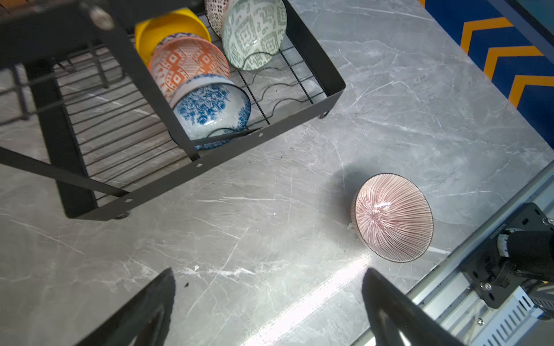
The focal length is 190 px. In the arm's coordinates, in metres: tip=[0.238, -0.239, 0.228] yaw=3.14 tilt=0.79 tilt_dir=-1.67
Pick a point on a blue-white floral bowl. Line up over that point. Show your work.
Blue-white floral bowl: pixel (212, 111)
Where the gripper would land: (254, 252)
Gap right in the picture ≈ -0.074 m
Gap up in the picture ≈ 0.208 m
Picture right, in the arm's axes = (cos(yaw), sin(yaw)) = (cos(3.14), sin(3.14)) = (-1.000, 0.002)
Picture up, in the arm's axes = (-sin(yaw), cos(yaw)) = (-0.002, -1.000)
Move = gap right · picture right + gap up · picture up = -0.074 · (-1.000, 0.002) + 0.208 · (-0.002, -1.000) = (0.074, -0.208) m
Goal = tip + move = (0.238, -0.239) + (0.074, -0.208) = (0.312, -0.447) m
Length of the move = √(0.074² + (-0.208)²) = 0.221 m
Lined up to begin with (within 0.02 m)? 0.221 ≥ 0.02, so no
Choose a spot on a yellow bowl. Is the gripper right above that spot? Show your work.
Yellow bowl: pixel (179, 20)
Where the gripper would land: (254, 252)
Gap right in the picture ≈ -0.114 m
Gap up in the picture ≈ 0.298 m
Picture right, in the arm's axes = (cos(yaw), sin(yaw)) = (cos(3.14), sin(3.14)) = (-1.000, 0.002)
Picture up, in the arm's axes = (-sin(yaw), cos(yaw)) = (-0.002, -1.000)
Move = gap right · picture right + gap up · picture up = -0.114 · (-1.000, 0.002) + 0.298 · (-0.002, -1.000) = (0.113, -0.298) m
Goal = tip + move = (0.238, -0.239) + (0.113, -0.298) = (0.351, -0.537) m
Length of the move = √(0.113² + (-0.298)²) = 0.319 m
Lined up (within 0.02 m)? 0.319 ≥ 0.02, so no
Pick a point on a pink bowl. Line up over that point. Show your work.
Pink bowl: pixel (189, 56)
Where the gripper would land: (254, 252)
Gap right in the picture ≈ -0.094 m
Gap up in the picture ≈ 0.238 m
Picture right, in the arm's axes = (cos(yaw), sin(yaw)) = (cos(3.14), sin(3.14)) = (-1.000, 0.002)
Picture up, in the arm's axes = (-sin(yaw), cos(yaw)) = (-0.002, -1.000)
Move = gap right · picture right + gap up · picture up = -0.094 · (-1.000, 0.002) + 0.238 · (-0.002, -1.000) = (0.094, -0.238) m
Goal = tip + move = (0.238, -0.239) + (0.094, -0.238) = (0.332, -0.477) m
Length of the move = √(0.094² + (-0.238)²) = 0.256 m
Lined up to begin with (within 0.02 m)? 0.256 ≥ 0.02, so no
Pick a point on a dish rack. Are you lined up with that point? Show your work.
Dish rack: pixel (112, 146)
Where the gripper would land: (254, 252)
Gap right in the picture ≈ -0.232 m
Gap up in the picture ≈ 0.155 m
Picture right, in the arm's axes = (cos(yaw), sin(yaw)) = (cos(3.14), sin(3.14)) = (-1.000, 0.002)
Picture up, in the arm's axes = (-sin(yaw), cos(yaw)) = (-0.002, -1.000)
Move = gap right · picture right + gap up · picture up = -0.232 · (-1.000, 0.002) + 0.155 · (-0.002, -1.000) = (0.232, -0.155) m
Goal = tip + move = (0.238, -0.239) + (0.232, -0.155) = (0.470, -0.394) m
Length of the move = √(0.232² + (-0.155)²) = 0.279 m
Lined up (within 0.02 m)? 0.279 ≥ 0.02, so no
